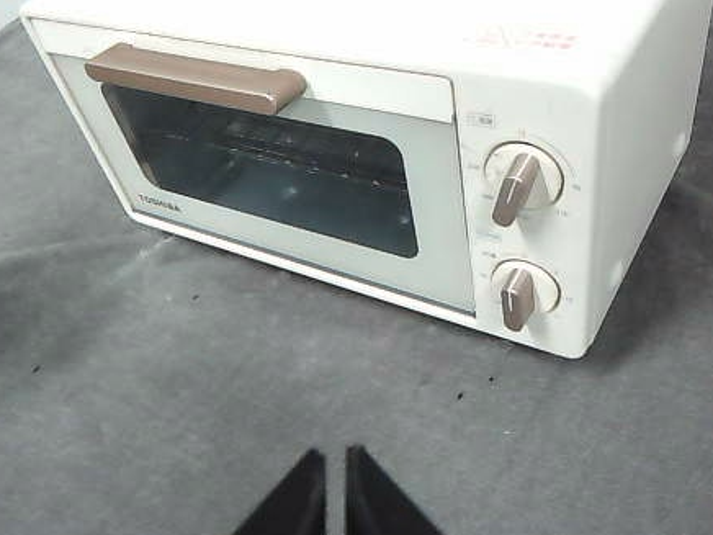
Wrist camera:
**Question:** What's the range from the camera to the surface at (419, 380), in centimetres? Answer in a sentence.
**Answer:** The distance from the camera to the surface at (419, 380) is 45.5 centimetres.

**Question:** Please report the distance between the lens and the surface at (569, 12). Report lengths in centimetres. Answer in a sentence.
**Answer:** The distance from the camera to the surface at (569, 12) is 32.8 centimetres.

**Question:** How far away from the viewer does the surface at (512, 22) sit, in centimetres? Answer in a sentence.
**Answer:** The camera is separated from the surface at (512, 22) by 33.1 centimetres.

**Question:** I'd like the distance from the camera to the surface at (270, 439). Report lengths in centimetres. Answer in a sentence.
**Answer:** The surface at (270, 439) has a depth from the camera of 44.3 centimetres.

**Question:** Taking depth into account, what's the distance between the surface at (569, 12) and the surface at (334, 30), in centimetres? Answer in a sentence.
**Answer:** Measured in 3D, the distance from the surface at (569, 12) to the surface at (334, 30) is 10.6 centimetres.

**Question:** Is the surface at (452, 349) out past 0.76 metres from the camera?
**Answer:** No

